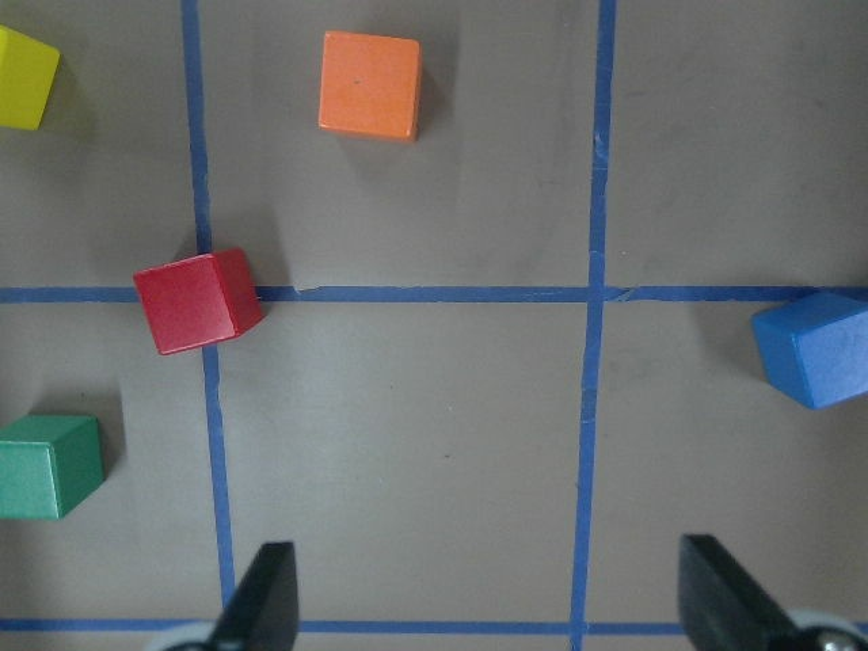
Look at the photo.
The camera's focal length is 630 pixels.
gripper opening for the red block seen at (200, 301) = 6.3 centimetres
